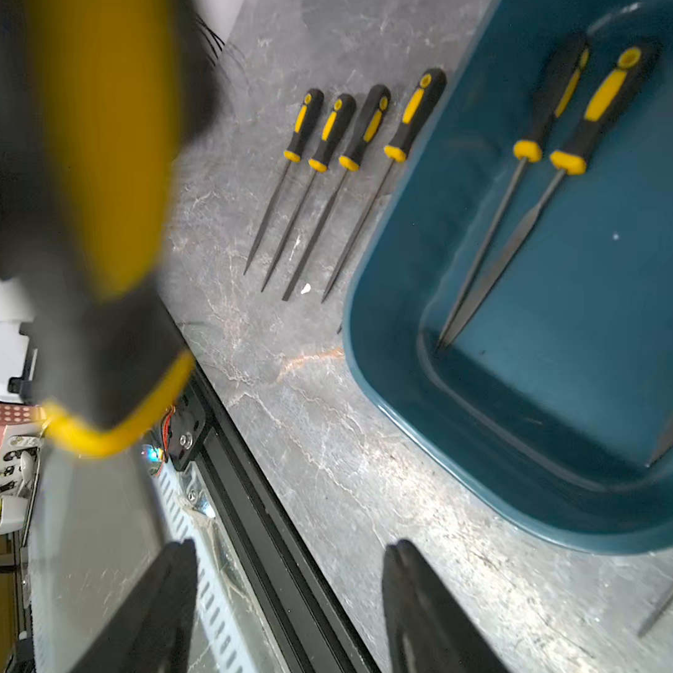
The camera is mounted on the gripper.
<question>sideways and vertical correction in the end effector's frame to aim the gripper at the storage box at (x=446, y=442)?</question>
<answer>Aligning the claw with the storage box at (x=446, y=442) in gripper coordinates takes 7.0cm right and 4.0cm down.</answer>
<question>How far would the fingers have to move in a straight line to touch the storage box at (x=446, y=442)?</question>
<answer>The fingertips are 11.6cm from the storage box at (x=446, y=442).</answer>
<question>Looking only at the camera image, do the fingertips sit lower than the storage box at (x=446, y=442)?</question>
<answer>Yes.</answer>
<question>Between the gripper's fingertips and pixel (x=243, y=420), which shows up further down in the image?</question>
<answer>In the image, the gripper's fingertips appear further down.</answer>
